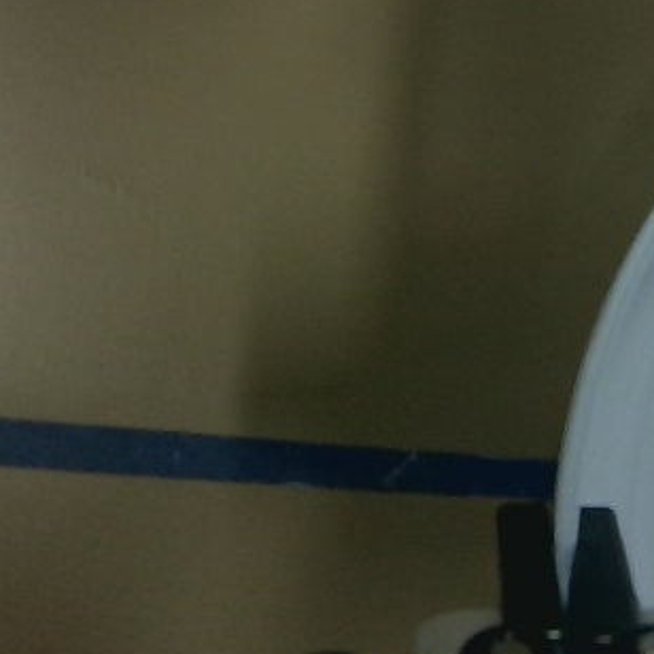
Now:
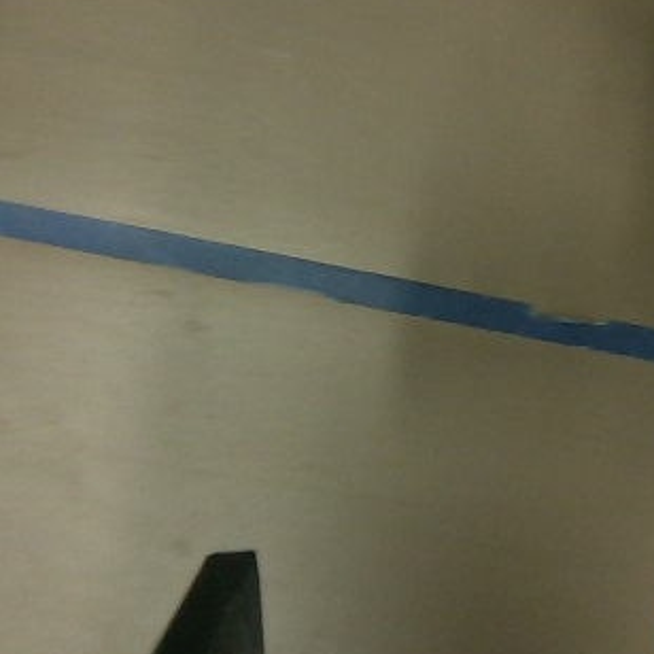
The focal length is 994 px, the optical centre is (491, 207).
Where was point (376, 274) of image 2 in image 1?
out of view
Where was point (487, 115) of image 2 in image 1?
out of view
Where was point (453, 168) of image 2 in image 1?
out of view
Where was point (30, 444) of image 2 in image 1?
out of view
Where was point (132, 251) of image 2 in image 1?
out of view
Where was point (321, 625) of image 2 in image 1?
out of view
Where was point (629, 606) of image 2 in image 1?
out of view
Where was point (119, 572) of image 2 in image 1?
out of view
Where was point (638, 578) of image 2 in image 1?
out of view
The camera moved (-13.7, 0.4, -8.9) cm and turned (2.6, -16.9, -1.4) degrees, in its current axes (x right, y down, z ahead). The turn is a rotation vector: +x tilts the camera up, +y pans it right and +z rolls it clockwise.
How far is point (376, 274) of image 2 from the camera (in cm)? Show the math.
Same point in image 1: out of view, so can't triangulate
Estimated depth ≈ 30.2 cm
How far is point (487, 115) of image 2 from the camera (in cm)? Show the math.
Same point in image 1: out of view, so can't triangulate
Estimated depth ≈ 29.9 cm
